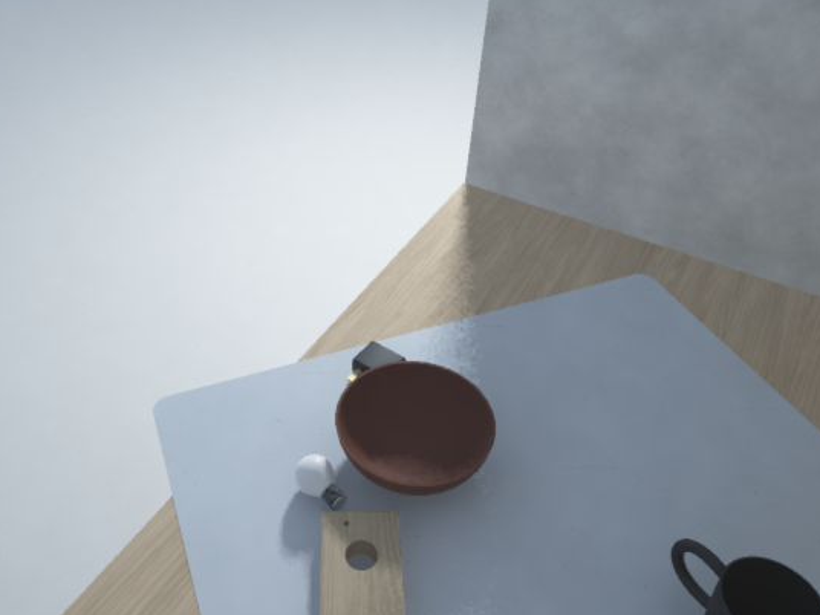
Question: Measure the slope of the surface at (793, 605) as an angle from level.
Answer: 86°.

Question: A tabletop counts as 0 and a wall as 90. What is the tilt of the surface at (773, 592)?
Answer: 85°.

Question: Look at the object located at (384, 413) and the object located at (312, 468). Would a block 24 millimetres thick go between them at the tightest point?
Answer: No.

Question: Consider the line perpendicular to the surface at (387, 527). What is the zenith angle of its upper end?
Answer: 0°.

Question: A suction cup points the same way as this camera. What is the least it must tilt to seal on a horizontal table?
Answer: 49°.

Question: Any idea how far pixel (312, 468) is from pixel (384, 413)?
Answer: 111 millimetres.

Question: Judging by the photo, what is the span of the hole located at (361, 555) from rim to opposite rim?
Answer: 27 millimetres.

